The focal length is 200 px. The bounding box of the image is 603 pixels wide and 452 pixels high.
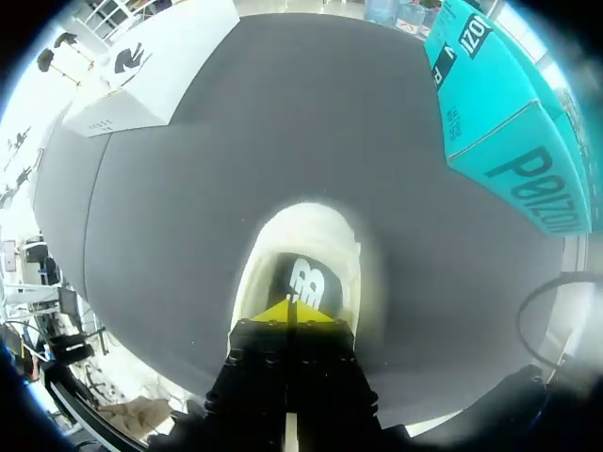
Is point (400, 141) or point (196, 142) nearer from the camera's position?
point (400, 141)

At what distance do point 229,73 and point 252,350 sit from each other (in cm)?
32.0

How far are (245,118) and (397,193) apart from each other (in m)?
0.19

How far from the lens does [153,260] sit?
208 mm

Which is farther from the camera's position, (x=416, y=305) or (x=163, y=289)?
(x=163, y=289)

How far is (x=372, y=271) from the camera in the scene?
18.5 cm

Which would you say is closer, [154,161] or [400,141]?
[400,141]

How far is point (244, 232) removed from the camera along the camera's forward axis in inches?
7.81

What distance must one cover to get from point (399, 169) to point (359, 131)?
0.06m

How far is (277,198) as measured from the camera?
0.20 m

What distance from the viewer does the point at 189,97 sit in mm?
217

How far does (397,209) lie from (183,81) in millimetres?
338

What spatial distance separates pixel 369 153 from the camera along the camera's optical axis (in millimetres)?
191

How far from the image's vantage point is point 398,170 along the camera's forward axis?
0.615ft

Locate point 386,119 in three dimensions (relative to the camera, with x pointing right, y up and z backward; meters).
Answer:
(0.108, 0.128, -0.191)

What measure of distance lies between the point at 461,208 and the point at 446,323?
0.14 meters

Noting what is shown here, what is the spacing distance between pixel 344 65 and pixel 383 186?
0.599ft

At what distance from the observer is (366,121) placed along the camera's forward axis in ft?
0.63

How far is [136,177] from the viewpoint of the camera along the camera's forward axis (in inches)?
8.60

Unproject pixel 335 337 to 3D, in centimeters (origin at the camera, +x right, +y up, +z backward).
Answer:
(1.8, -4.8, -7.7)

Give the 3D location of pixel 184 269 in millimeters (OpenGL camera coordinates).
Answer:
(-129, -48, -203)
